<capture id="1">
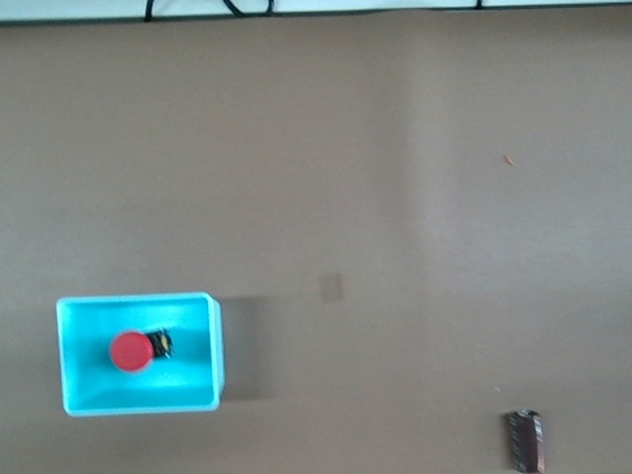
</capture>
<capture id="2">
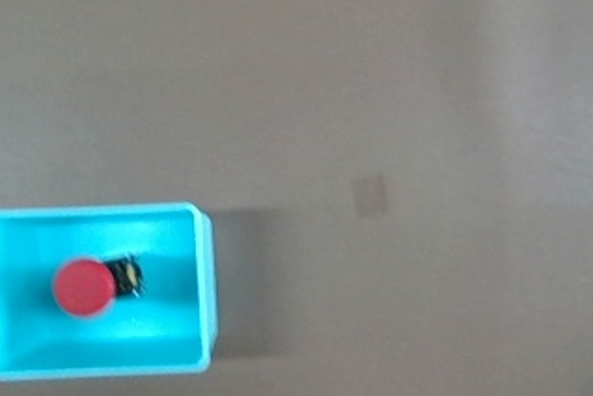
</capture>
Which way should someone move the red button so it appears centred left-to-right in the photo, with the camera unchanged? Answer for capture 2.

Right

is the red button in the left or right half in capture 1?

Left

